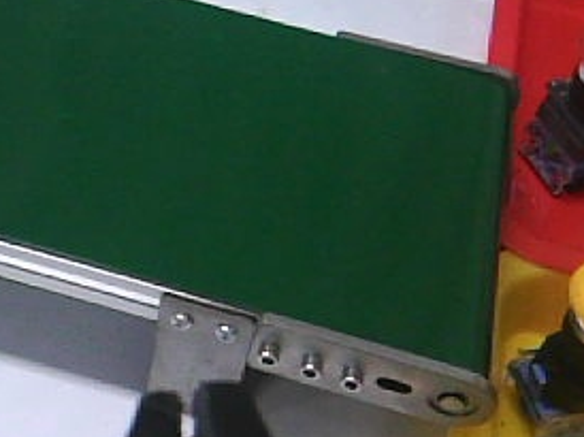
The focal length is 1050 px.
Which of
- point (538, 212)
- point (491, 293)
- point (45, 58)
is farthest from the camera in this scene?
point (538, 212)

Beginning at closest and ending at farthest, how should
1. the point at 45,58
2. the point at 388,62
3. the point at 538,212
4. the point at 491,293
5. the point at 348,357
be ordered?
1. the point at 348,357
2. the point at 491,293
3. the point at 45,58
4. the point at 388,62
5. the point at 538,212

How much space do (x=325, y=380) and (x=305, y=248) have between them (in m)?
0.047

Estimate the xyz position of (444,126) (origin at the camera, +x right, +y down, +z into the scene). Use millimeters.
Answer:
(60, -36, 421)

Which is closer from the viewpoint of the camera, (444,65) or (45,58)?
(45,58)

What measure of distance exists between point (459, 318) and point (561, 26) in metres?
0.279

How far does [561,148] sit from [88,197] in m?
0.228

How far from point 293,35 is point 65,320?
0.151m

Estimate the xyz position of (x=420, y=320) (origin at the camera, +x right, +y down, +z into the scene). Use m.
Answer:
(0.043, 0.034, 0.357)

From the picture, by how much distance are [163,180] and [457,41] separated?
24.8cm

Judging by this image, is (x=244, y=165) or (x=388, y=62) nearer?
(x=244, y=165)

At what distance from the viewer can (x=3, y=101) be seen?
1.269ft

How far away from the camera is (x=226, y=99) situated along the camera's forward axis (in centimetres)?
40.9

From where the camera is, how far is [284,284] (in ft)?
1.172

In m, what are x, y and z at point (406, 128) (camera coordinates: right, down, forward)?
(0.044, -0.035, 0.417)

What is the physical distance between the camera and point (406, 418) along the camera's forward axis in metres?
0.411

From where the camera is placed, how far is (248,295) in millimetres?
352

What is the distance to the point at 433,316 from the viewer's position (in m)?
0.360

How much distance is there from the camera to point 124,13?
1.410ft

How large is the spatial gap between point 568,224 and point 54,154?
24.2 centimetres

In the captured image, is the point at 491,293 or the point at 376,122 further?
the point at 376,122

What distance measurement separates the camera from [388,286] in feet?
1.196

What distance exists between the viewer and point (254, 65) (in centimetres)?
42.4
